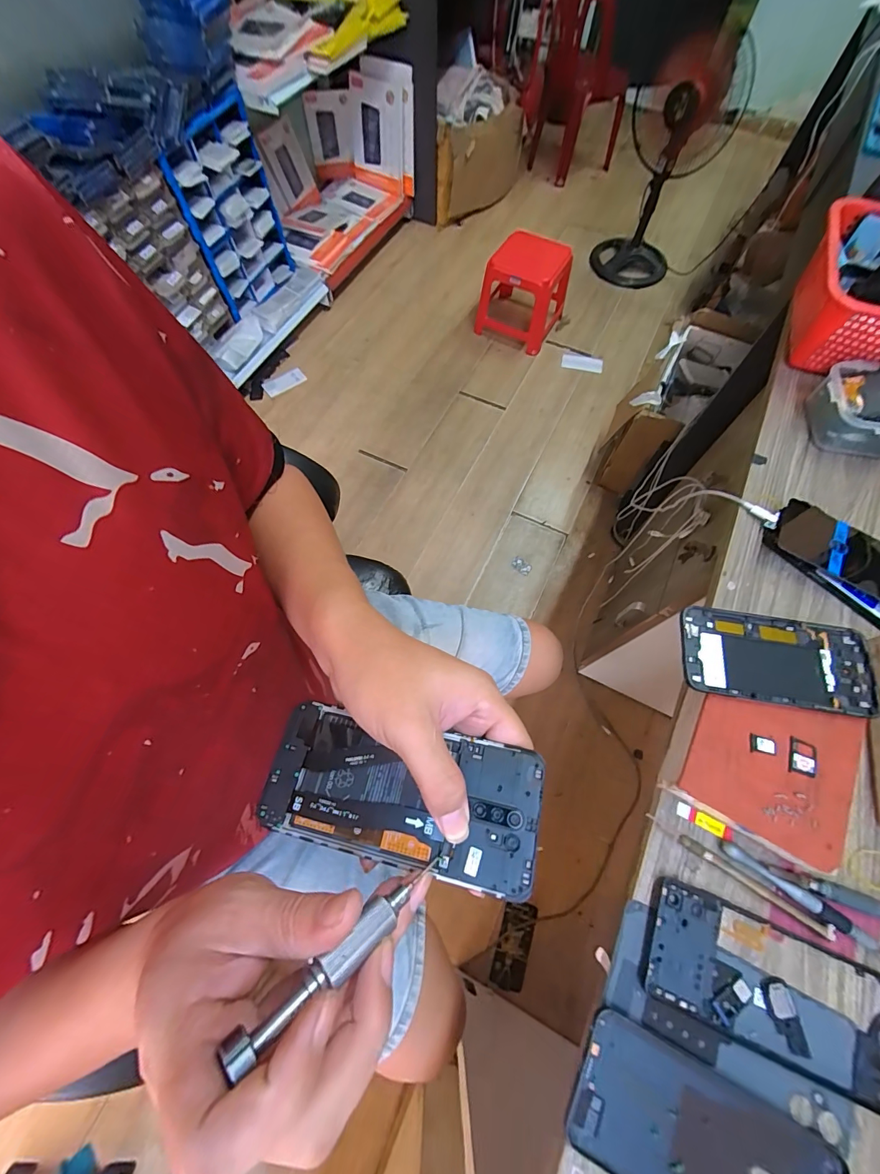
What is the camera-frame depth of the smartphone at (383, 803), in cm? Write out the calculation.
Edge pixels: (277, 750), (539, 829)
Real span across the line of sight ≈ 15.7 cm
Span in the image = √((539 - 277)² + (829 - 750)²) = 274 px
Focal length ≈ 410 px
Distance from the camera = focal length × real span / span in the image = 410 × 15.7 / 274 = 23.5 cm
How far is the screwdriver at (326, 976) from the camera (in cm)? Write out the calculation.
Edge pixels: (221, 1072), (434, 866)
Real span across the line of sight ≈ 12.9 cm
Span in the image = √((434 - 221)² + (1072 - 866)²) = 296 px
Distance from the camera = focal length × real span / span in the image = 410 × 12.9 / 296 = 17.9 cm
